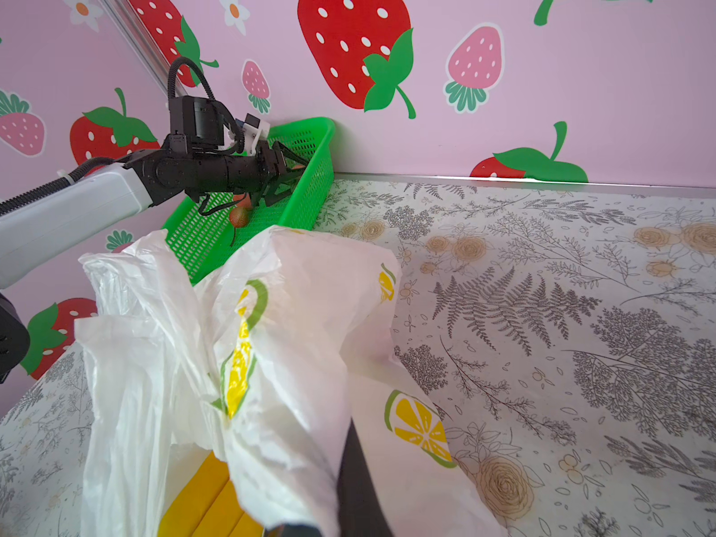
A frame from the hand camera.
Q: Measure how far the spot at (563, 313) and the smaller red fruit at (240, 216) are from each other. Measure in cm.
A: Approx. 52.0 centimetres.
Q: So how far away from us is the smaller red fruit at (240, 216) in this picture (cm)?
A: Approx. 56.9 centimetres.
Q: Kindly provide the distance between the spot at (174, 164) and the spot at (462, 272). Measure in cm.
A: Approx. 39.4 centimetres.
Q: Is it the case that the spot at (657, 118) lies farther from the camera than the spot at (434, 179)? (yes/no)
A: No.
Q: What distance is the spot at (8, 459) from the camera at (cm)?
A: Approx. 42.5 centimetres.
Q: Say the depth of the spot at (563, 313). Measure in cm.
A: Approx. 31.7 centimetres.
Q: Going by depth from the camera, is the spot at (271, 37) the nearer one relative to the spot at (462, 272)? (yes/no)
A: No.
